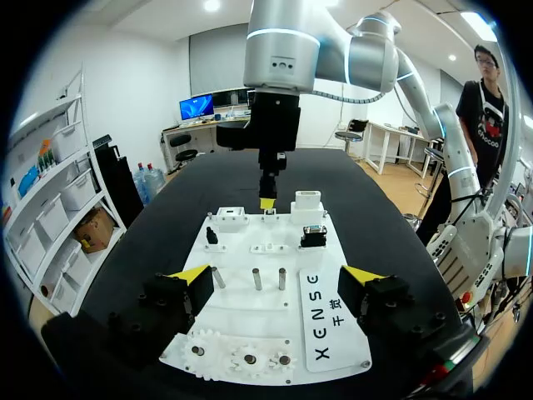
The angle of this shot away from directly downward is 59°.
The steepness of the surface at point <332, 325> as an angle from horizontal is 1°.
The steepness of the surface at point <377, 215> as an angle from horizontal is 0°.
